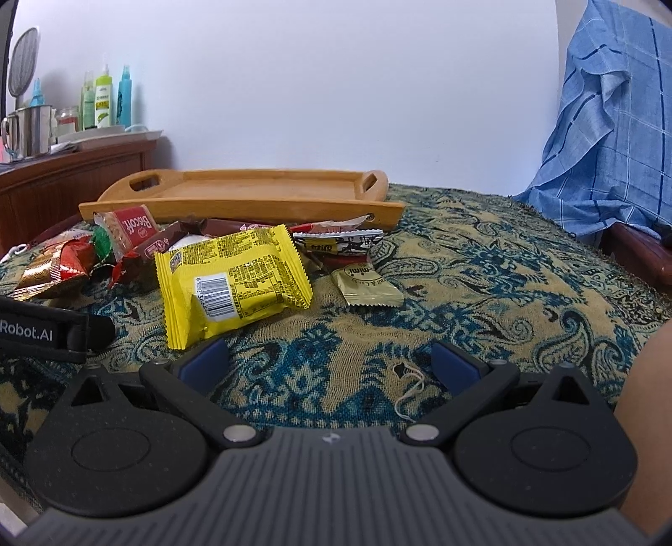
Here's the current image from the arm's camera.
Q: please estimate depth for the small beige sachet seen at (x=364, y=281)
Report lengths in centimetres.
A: Approximately 18.8 centimetres.
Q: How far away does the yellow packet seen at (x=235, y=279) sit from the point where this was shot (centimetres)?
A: Approximately 16.6 centimetres.
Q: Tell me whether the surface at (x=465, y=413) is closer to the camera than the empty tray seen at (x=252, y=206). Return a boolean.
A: True
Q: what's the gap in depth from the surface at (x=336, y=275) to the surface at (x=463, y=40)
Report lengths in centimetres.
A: Approximately 36.7 centimetres.
